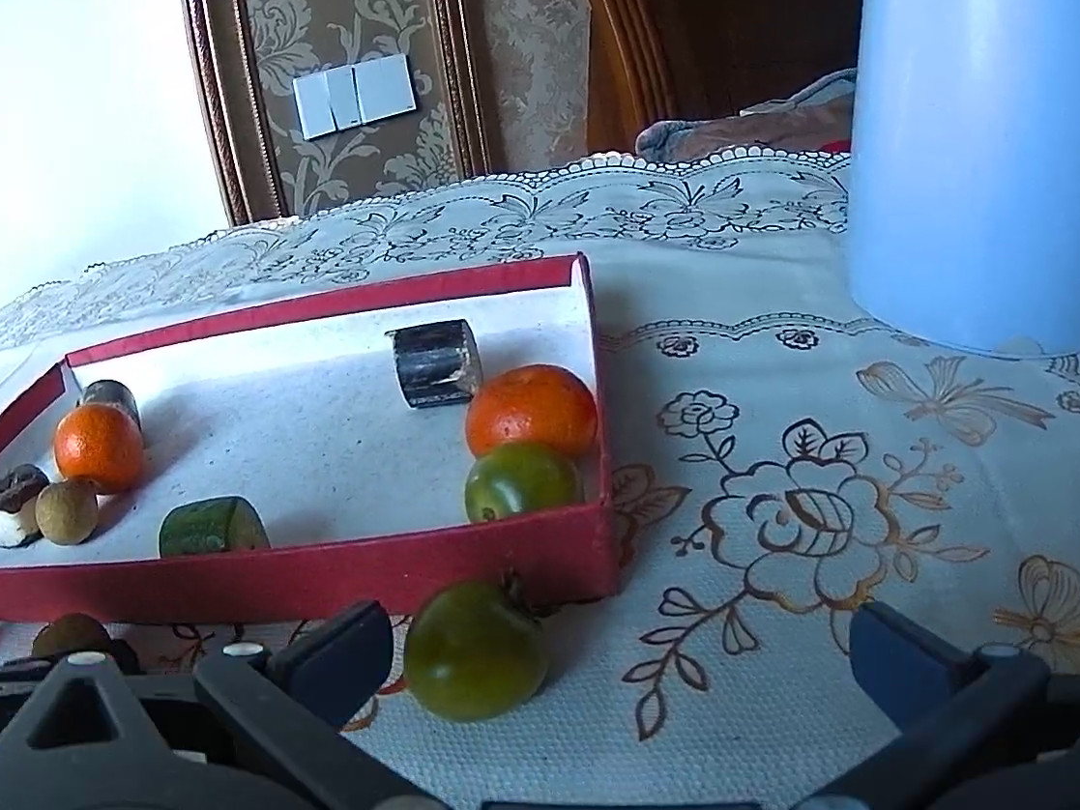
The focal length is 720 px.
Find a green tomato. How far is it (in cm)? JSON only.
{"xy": [473, 655], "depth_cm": 15.5}
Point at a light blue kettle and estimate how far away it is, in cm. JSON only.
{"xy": [999, 171], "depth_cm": 25.8}
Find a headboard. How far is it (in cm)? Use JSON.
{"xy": [703, 18], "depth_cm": 117.2}
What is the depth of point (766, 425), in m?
0.26
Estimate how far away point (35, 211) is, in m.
0.69
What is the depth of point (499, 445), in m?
0.23
